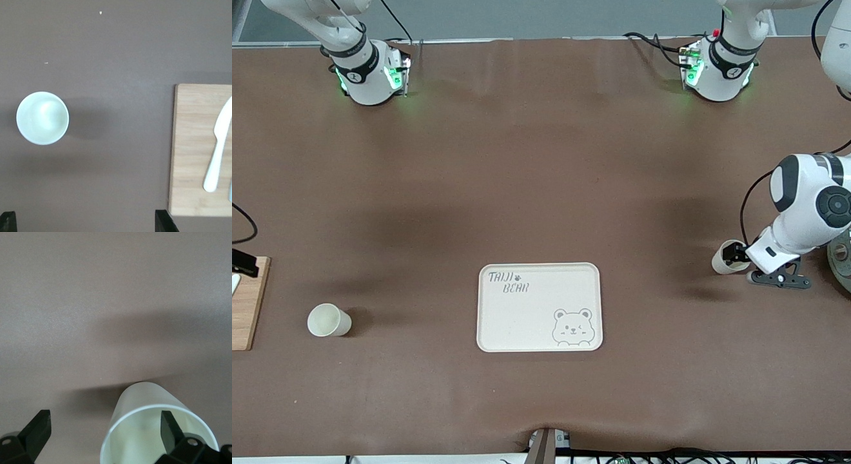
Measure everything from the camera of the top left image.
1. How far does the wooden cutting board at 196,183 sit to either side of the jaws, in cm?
Right 18.5 cm
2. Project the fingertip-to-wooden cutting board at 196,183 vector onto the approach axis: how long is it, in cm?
24.9 cm
